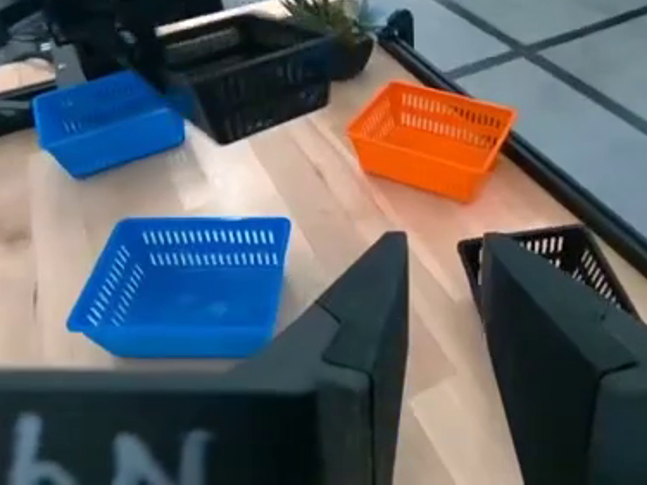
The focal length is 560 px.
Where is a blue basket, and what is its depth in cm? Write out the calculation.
Position in the image: (176, 301)
Opposite edges: (85, 287), (280, 287)
Size in the image = 280 − 85 = 195 px
Actual size ≈ 15.5 cm
Distance = focal length × actual size ÷ size in the image = 560 × 15.5 ÷ 195 = 44.5 cm
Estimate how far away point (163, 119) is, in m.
0.62
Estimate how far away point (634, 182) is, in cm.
189.6
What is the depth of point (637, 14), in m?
2.85
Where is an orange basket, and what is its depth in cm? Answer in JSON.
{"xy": [427, 133], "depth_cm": 64.9}
